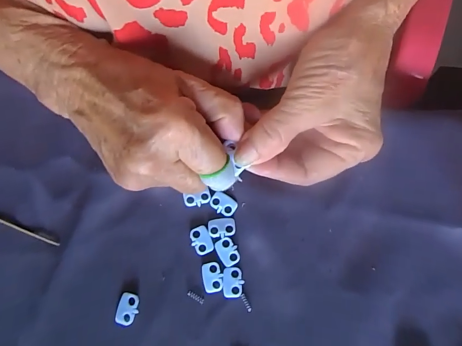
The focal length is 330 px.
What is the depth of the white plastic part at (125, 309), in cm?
21.1
